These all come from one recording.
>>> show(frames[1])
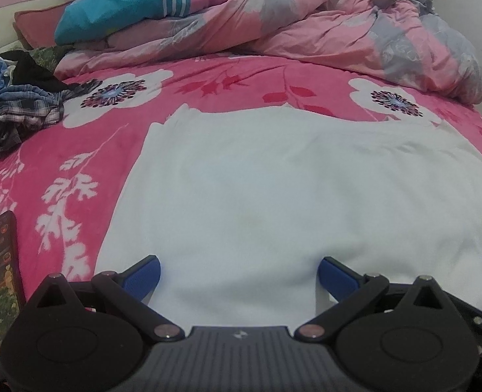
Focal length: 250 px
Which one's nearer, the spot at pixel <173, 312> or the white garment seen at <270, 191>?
The spot at pixel <173, 312>.

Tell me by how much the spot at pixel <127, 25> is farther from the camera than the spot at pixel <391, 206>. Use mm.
313 millimeters.

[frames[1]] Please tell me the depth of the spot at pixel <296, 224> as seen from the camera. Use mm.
161 millimeters.

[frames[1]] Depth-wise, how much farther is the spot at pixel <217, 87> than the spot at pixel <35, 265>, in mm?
267 millimeters.

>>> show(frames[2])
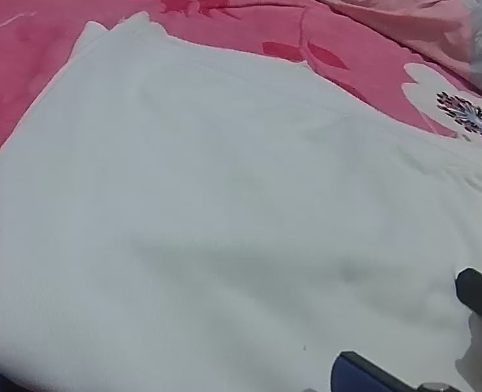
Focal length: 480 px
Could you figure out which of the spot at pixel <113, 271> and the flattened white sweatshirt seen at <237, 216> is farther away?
The flattened white sweatshirt seen at <237, 216>.

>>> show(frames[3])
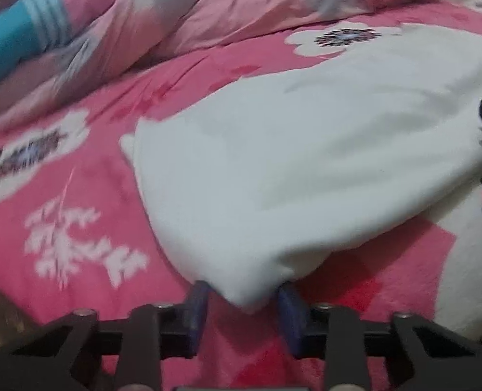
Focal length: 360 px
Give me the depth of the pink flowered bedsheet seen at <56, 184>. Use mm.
343 millimeters.

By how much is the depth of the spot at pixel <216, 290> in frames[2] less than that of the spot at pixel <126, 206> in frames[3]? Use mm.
97 millimeters.

